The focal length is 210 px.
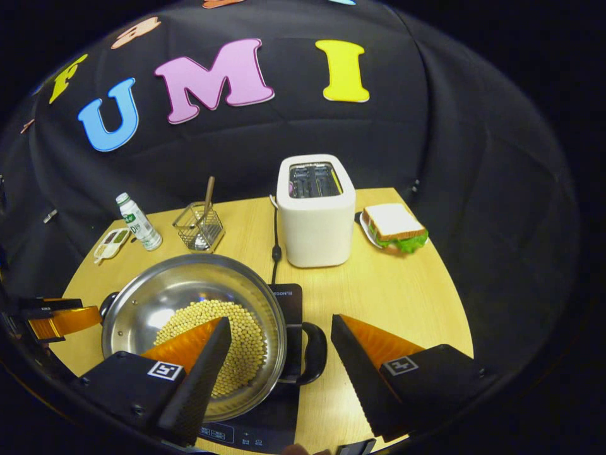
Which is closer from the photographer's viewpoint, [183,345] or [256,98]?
[183,345]

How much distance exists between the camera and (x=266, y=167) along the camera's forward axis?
653mm

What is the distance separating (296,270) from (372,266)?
0.144 meters

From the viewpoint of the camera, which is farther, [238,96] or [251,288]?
[238,96]

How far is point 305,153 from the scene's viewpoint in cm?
64.4

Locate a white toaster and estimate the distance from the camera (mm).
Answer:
(314, 212), 279 mm

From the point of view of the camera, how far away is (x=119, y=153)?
462 mm

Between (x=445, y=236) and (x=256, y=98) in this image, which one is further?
(x=445, y=236)

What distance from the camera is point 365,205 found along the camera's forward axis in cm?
52.1

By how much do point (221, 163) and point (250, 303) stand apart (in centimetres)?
55.8

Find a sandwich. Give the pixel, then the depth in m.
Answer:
[394,227], 0.370 m

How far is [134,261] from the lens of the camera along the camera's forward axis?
1.305ft

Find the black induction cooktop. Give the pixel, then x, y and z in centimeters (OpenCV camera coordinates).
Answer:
(286, 297), at (-2.2, 11.8, 28.4)

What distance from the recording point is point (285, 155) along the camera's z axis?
634 mm

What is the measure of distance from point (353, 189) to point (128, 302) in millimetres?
394

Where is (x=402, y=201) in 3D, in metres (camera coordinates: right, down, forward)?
(0.285, -0.082, 0.524)

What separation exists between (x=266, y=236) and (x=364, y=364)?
15.41 inches

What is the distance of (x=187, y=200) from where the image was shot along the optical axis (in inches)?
26.85

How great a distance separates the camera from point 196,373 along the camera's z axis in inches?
2.33

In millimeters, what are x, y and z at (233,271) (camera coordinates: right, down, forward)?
(-84, 61, 229)
